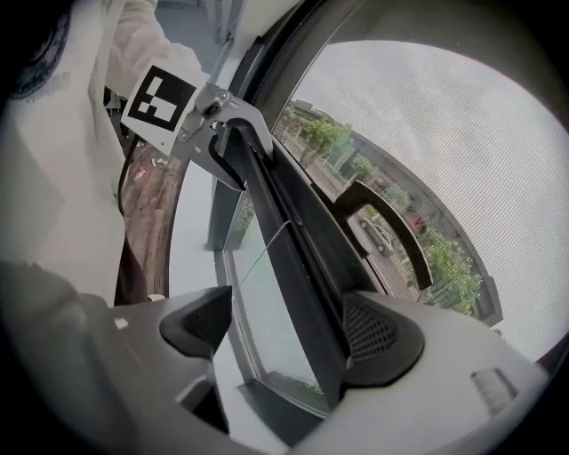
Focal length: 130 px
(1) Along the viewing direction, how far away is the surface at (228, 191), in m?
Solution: It's roughly 0.591 m from the lens.
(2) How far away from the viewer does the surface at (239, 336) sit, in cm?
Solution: The surface at (239, 336) sits about 63.0 cm away.
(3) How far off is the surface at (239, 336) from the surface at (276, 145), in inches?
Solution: That's roughly 37.3 in.
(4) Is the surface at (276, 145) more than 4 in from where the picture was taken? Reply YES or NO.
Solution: YES
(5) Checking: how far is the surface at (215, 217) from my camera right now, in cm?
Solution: About 71.0 cm from the camera.
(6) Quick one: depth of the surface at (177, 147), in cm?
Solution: The surface at (177, 147) sits about 11.9 cm away.
